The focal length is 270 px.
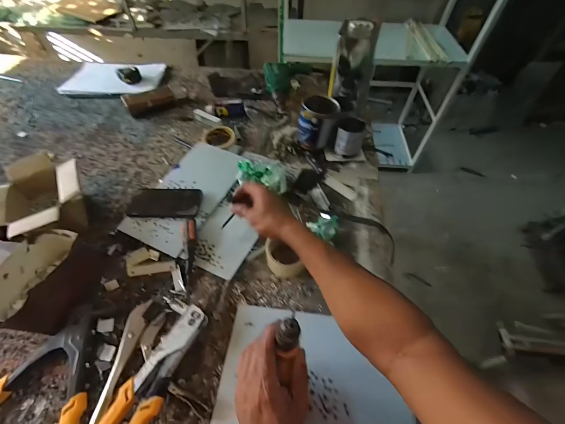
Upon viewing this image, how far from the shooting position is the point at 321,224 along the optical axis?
0.546 m

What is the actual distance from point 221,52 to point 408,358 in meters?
2.632

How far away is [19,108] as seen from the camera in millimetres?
933

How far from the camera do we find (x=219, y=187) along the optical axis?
2.207 feet

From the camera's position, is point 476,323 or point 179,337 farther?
point 476,323

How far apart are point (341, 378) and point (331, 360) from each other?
3.0 centimetres

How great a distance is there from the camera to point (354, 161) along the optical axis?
2.498ft

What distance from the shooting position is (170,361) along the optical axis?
42.2 cm

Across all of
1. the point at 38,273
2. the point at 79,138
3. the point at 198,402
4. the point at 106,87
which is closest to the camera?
the point at 198,402

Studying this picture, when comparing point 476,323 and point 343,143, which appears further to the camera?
point 476,323

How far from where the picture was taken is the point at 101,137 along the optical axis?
2.746 feet

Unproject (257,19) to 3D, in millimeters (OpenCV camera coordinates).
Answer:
(-193, -1492, 2080)

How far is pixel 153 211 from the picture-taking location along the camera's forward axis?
628 mm

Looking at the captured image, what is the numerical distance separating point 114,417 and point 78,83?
44.48 inches

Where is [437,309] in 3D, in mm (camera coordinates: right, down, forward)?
(839, 524, 1450)

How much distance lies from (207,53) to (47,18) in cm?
113.7

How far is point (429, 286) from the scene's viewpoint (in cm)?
150.1

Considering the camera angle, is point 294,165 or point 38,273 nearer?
point 38,273

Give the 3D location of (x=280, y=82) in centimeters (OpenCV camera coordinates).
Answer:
(-0.8, -43.6, 90.1)

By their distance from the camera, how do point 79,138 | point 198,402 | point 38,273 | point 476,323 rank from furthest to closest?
point 476,323 → point 79,138 → point 38,273 → point 198,402

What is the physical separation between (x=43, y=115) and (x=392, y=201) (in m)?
1.661

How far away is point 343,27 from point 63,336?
976 millimetres

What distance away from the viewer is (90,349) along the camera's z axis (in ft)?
1.474
